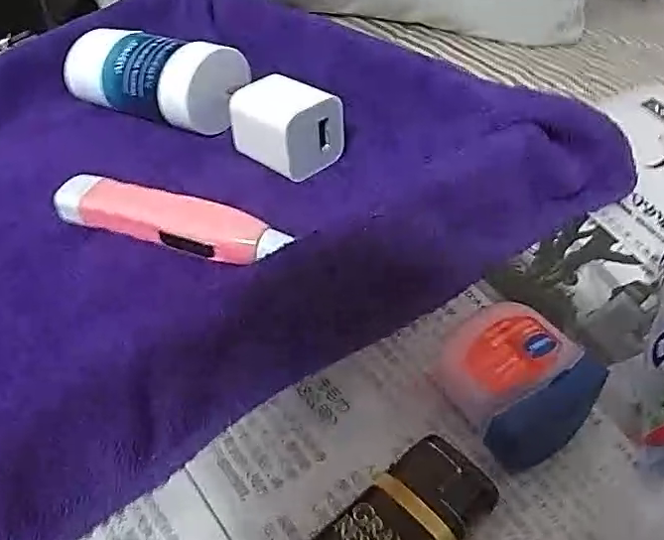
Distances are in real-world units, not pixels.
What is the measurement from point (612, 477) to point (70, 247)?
17.3 cm

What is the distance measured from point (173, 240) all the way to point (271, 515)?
0.09m

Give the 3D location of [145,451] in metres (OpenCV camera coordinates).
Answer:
(-0.040, 0.039, 0.123)

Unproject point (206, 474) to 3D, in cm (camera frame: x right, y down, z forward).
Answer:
(-2.9, 4.7, 13.4)

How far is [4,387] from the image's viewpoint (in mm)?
147

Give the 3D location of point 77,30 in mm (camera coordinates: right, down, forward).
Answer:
(-112, -120, 256)

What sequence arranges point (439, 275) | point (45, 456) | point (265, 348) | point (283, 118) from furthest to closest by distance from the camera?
1. point (283, 118)
2. point (439, 275)
3. point (265, 348)
4. point (45, 456)

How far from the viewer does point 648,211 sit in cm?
20.4

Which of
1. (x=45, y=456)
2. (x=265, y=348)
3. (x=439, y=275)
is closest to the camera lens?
(x=45, y=456)

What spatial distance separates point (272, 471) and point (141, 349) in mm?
44

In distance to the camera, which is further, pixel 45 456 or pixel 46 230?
pixel 46 230

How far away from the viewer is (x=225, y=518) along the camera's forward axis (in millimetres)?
126

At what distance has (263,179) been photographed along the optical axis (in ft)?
0.68

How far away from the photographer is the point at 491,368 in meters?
0.13

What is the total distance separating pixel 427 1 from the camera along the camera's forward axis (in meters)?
0.30

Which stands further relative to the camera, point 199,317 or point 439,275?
point 439,275

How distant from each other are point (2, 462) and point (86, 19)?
9.10 inches

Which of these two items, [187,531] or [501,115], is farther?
[501,115]

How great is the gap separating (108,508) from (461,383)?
86 millimetres

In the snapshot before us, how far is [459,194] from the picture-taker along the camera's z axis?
155mm

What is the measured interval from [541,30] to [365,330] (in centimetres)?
24.1

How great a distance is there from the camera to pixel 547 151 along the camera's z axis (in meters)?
0.17

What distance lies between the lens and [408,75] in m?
0.21
